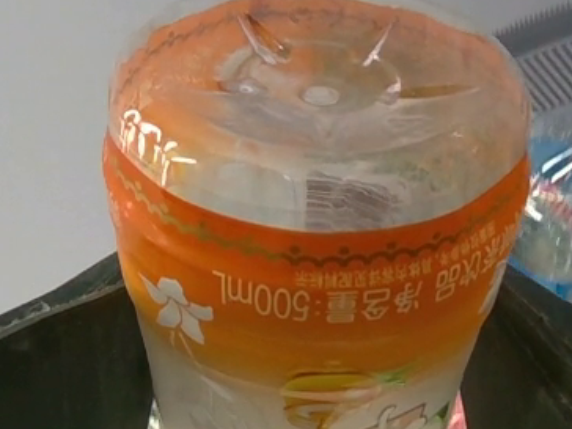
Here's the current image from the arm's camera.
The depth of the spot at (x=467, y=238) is 83 millimeters.
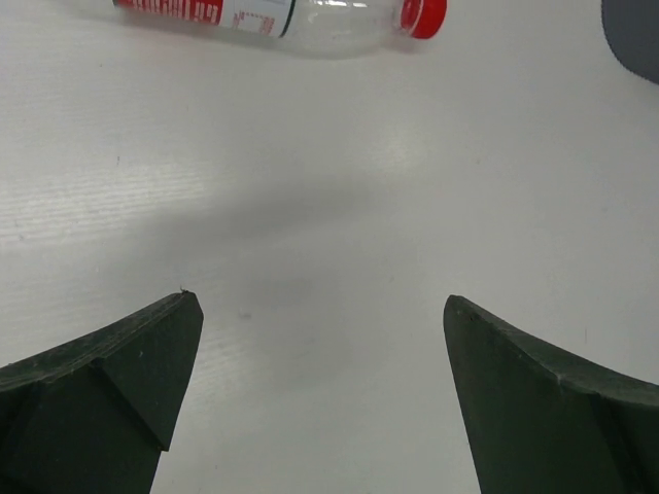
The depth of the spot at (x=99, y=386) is 87 millimeters.
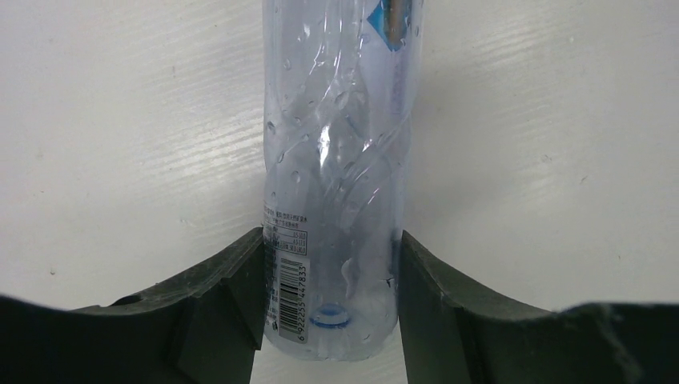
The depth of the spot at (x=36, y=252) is 160 millimeters.
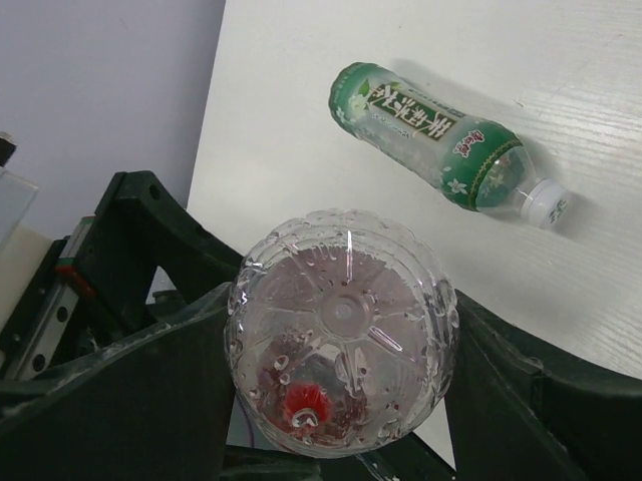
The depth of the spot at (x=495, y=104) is 335 millimeters.
